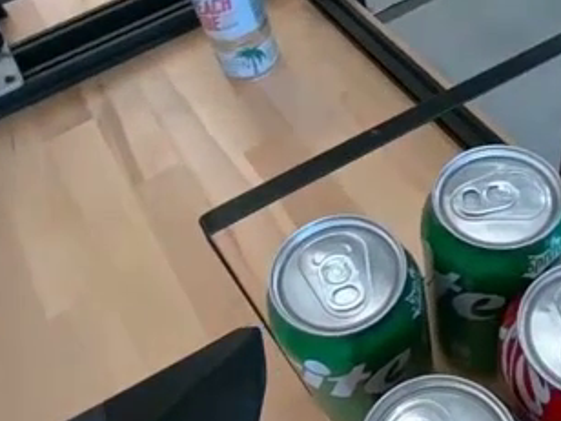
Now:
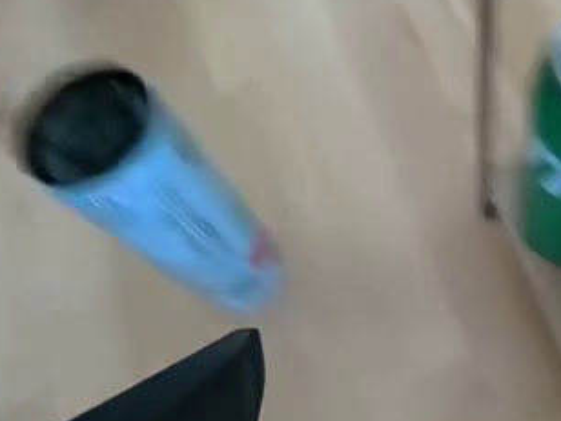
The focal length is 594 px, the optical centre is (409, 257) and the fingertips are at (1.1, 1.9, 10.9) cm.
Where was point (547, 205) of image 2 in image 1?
[320, 395]
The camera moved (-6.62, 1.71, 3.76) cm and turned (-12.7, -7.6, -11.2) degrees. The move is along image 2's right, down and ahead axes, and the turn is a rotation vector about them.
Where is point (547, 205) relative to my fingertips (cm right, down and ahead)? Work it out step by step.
Match in image 1: (320, 395)
Lens distortion: small
Corrected for the turn = (320, 395) rotated by (12.7, 7.6, 11.2) degrees = (389, 249)
Disparity in x = 389 - 547 = -158 px
Pixels from centre = 389 - 409 = -20 px
Depth = (focal length * move right - pixels from centre * move ahead) / disparity = (594 * (-6.62) - (-20) * 3.76) / (-158) = (-3932.28 - (-75.2)) / (-158) = -3857.08 / (-158) = 24.4 cm
Right of the camera = (x - centre x) * depth / focal length = (547 - 409) * 24.4 / 594 = 5.7 cm
Down from the camera = (y - centre y) * depth / focal length = (205 - 257) * 24.4 / 594 = -2.1 cm
Offset = (right, down, depth) - fingertips = (5.7, -2.1, 24.4) - (1.1, 1.9, 10.9) = (4.6, -4.0, 13.5) cm
If I closed now, would that point be between the fingertips? no
